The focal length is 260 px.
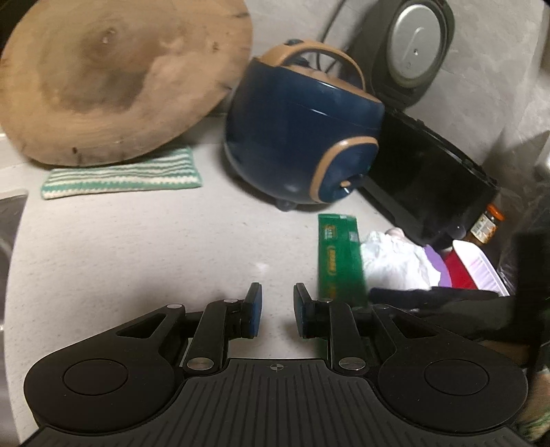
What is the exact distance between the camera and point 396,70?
1.417 feet

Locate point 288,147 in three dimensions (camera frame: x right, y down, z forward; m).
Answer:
(0.015, -0.092, 0.286)

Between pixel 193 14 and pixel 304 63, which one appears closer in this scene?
pixel 193 14

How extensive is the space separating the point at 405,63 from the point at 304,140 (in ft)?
1.29

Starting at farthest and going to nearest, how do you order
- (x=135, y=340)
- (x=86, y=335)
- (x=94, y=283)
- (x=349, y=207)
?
(x=349, y=207) → (x=94, y=283) → (x=86, y=335) → (x=135, y=340)

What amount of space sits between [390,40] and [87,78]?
1.718 feet

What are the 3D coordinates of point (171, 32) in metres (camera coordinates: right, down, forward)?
(-0.141, -0.265, 0.252)

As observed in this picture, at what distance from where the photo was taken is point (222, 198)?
351 millimetres

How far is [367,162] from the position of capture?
12.70 inches

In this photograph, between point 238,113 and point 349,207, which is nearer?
point 238,113

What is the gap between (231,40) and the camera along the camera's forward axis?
0.962ft

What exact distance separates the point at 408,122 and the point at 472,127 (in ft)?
1.06

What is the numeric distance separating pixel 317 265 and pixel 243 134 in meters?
0.19

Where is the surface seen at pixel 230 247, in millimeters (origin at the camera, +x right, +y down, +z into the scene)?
(-52, 23, 290)

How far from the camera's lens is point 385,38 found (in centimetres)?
36.0

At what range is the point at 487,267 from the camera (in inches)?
14.08

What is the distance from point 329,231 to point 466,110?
1.844 ft

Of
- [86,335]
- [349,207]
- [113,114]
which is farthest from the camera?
[349,207]

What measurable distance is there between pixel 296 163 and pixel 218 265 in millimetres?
146

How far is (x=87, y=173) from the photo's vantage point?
0.28 meters

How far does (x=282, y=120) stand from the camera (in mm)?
273

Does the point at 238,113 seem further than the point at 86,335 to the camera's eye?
Yes

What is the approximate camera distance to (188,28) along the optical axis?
0.26m
